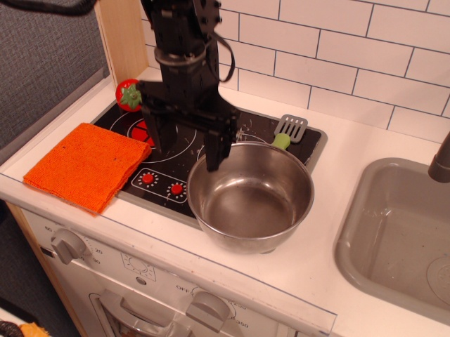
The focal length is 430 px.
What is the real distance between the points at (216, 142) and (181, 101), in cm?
4.4
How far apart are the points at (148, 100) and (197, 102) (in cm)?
5.2
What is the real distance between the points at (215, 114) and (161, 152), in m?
0.09
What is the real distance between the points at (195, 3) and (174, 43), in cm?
3.7
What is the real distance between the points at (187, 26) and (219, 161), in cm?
12.2
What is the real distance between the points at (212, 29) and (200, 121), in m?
0.08
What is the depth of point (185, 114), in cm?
37.2
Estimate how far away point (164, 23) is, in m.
0.30
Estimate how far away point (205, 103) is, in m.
0.35
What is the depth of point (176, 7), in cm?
30.3
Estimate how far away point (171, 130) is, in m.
0.41
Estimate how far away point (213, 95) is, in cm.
36.1
